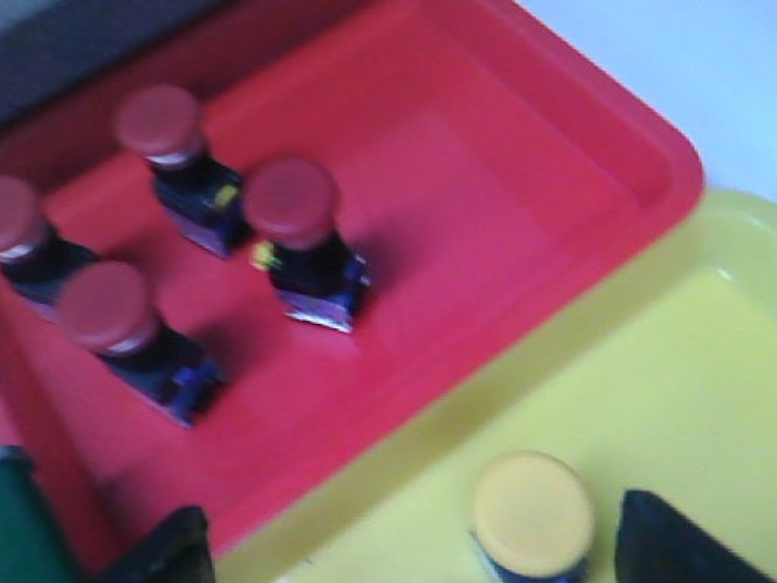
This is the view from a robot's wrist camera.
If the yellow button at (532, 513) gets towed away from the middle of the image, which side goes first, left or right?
right
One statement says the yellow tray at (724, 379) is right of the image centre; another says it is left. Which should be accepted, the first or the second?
the first
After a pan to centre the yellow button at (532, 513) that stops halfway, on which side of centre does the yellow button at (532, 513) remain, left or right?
right
